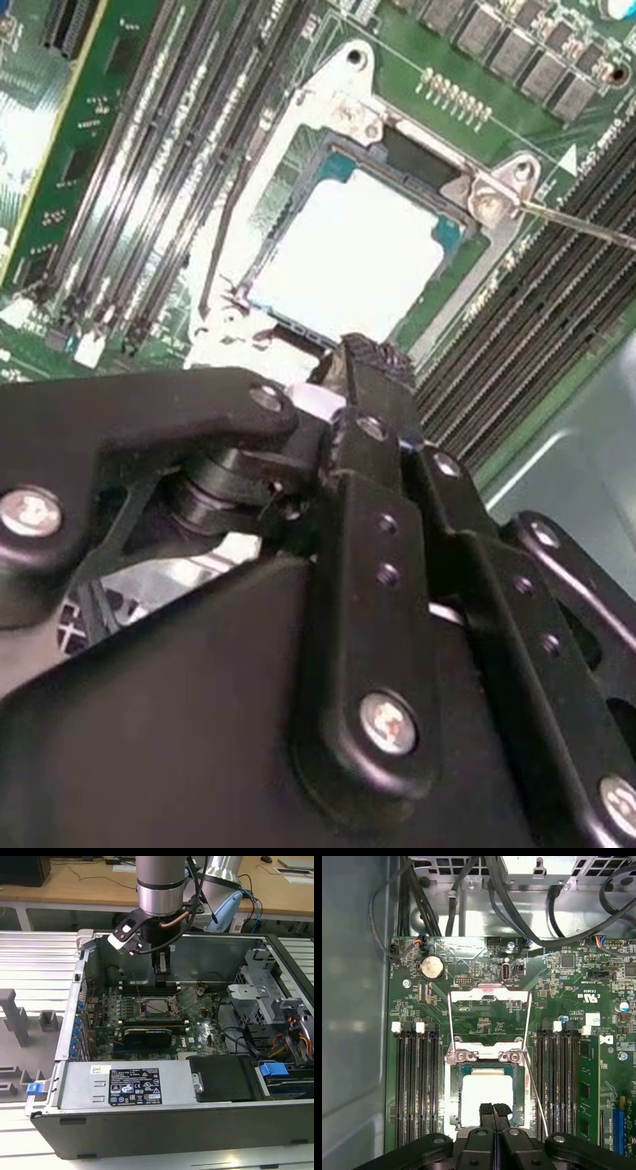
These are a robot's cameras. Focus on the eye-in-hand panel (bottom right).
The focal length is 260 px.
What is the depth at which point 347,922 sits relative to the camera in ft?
0.542

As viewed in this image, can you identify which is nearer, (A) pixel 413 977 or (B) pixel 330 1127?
(B) pixel 330 1127

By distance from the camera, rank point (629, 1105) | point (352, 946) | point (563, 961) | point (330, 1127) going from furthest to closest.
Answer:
point (563, 961), point (629, 1105), point (352, 946), point (330, 1127)

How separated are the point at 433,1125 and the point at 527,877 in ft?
0.679

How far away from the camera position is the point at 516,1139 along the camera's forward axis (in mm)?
109

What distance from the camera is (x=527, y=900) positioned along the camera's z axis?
0.256 meters

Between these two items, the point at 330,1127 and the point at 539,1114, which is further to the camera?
the point at 539,1114

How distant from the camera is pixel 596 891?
256mm

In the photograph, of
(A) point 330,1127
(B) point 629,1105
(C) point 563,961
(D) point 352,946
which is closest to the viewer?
(A) point 330,1127

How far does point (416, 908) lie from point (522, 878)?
5.14 inches

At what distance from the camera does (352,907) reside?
0.173 meters

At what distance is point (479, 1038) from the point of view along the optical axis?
0.233 m

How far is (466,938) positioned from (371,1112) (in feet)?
0.554

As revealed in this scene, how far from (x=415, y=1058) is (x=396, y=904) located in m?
0.152

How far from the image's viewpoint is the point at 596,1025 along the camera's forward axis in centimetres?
23.3

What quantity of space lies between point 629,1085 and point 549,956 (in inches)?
5.34

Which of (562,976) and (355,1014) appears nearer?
(355,1014)

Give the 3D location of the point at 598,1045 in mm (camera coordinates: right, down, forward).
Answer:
(91, 25, 198)

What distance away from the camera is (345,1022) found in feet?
0.543

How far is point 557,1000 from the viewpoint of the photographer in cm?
23.5

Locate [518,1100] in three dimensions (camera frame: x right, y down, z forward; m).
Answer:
(0.034, 0.076, 0.226)

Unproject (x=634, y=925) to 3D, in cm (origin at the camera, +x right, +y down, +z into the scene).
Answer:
(14.4, -8.2, 24.0)

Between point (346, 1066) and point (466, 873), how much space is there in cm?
19.5
